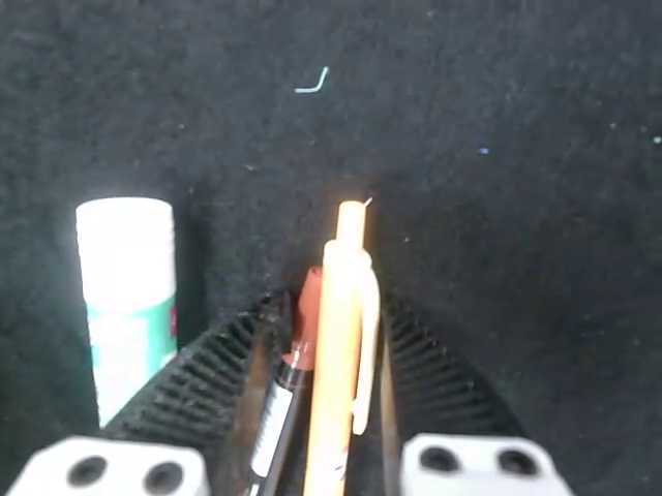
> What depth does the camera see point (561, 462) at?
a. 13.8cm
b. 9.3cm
a.
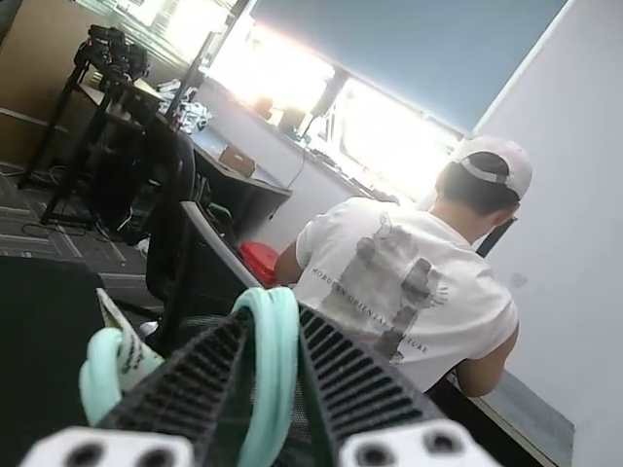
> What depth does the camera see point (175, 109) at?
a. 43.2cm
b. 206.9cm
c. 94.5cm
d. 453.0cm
b.
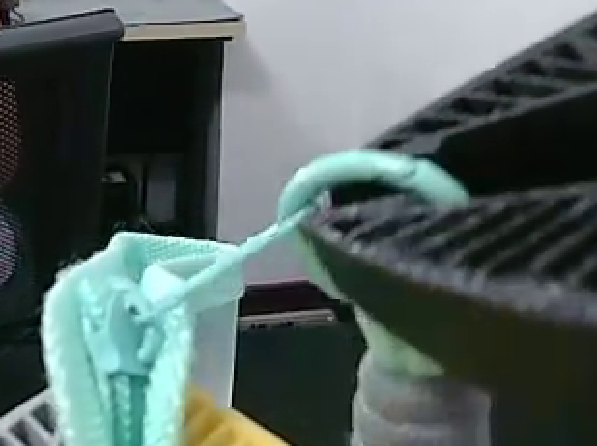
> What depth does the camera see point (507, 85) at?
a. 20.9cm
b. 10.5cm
b.
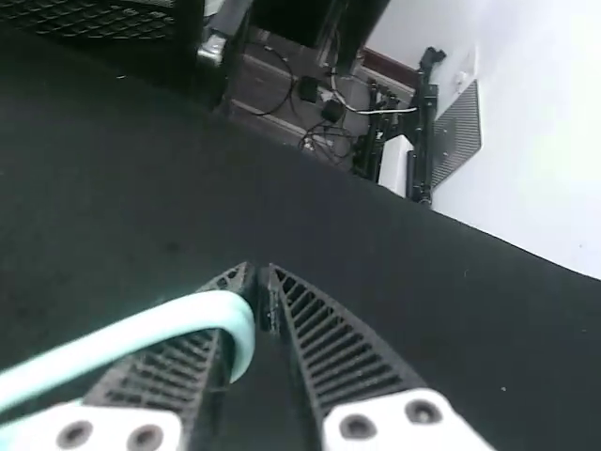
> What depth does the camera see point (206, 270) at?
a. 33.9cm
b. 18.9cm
a.
